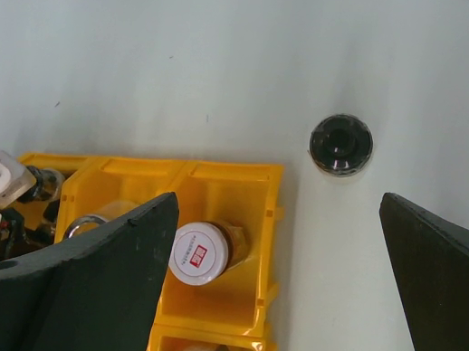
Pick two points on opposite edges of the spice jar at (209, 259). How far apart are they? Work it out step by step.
Physical span ≈ 5.7 cm
Endpoints: (209, 222), (209, 281)
Span in pixels = 281 - 222 = 59 px
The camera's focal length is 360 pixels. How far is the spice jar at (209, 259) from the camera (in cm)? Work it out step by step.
Distance from the camera = focal length × physical span / span in pixels = 360 × 5.7 / 59 = 34.8 cm
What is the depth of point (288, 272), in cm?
42.8
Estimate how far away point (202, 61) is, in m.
0.484
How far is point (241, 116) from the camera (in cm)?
46.4
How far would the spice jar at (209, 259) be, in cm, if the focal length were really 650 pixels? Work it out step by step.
Distance from the camera = focal length × physical span / span in pixels = 650 × 5.7 / 59 = 62.8 cm
